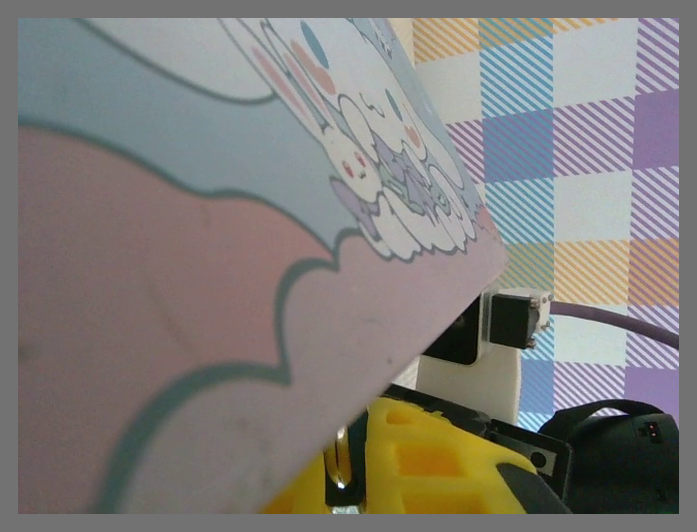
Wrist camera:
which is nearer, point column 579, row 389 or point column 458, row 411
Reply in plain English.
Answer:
Point column 458, row 411 is the nearer one.
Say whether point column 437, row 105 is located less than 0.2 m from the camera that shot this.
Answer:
No.
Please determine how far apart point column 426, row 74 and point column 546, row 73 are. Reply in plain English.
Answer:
0.156 m
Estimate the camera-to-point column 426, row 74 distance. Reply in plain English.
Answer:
Looks like 0.574 m.
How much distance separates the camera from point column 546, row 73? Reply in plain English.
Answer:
0.516 m from the camera.
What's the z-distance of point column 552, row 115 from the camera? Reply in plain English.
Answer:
About 0.523 m.
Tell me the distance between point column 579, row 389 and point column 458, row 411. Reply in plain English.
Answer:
About 0.513 m, straight-line.
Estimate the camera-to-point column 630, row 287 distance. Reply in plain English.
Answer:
0.529 m from the camera.
